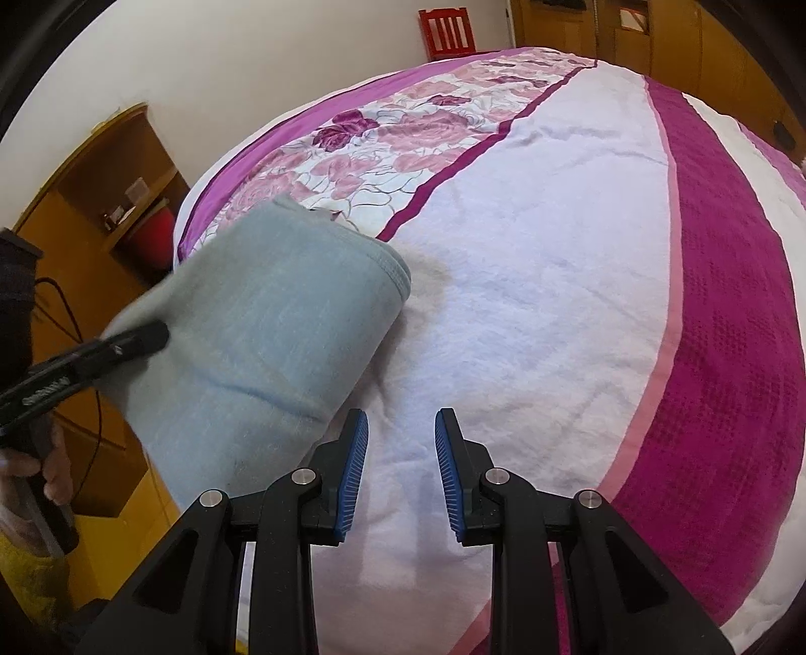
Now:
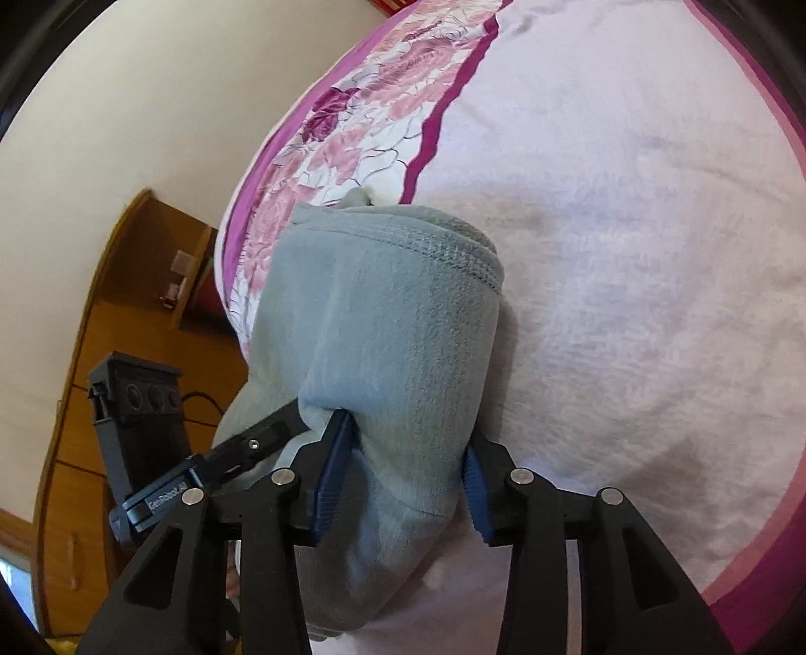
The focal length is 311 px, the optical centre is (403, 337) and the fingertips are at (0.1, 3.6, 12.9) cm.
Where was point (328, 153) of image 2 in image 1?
[333, 168]
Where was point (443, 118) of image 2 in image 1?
[434, 190]
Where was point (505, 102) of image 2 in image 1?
[480, 198]
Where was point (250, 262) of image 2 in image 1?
[228, 223]
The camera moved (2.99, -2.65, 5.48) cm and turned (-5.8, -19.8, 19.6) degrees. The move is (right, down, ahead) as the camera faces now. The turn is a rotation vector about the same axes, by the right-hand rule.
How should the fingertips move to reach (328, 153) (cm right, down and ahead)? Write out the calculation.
Match in image 1: (333, 168)
Lens distortion: too large to triangulate
Depth ≈ 24.5 cm
Right of the camera ≈ -7.0 cm
Down from the camera ≈ -17.1 cm
Offset = (right, down, depth) - fingertips = (-7.0, -17.1, 24.5) - (0.1, 3.6, 12.9) = (-7.1, -20.7, 11.6) cm
Between the fingers? no
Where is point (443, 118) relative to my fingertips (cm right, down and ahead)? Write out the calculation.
Match in image 1: (434, 190)
Lens distortion: too large to triangulate
Depth ≈ 15.6 cm
Right of the camera ≈ 2.4 cm
Down from the camera ≈ -13.6 cm
Offset = (right, down, depth) - fingertips = (2.4, -13.6, 15.6) - (0.1, 3.6, 12.9) = (2.3, -17.2, 2.7) cm
Between the fingers? no
